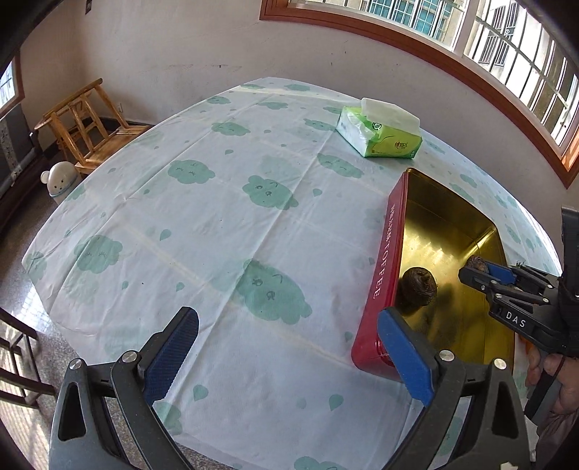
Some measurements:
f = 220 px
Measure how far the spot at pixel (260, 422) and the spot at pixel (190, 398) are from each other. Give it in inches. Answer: 2.1
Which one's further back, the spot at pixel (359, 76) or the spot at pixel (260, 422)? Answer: spot at pixel (359, 76)
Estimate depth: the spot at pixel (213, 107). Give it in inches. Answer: 14.6
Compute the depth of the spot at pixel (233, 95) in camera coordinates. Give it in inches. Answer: 16.3
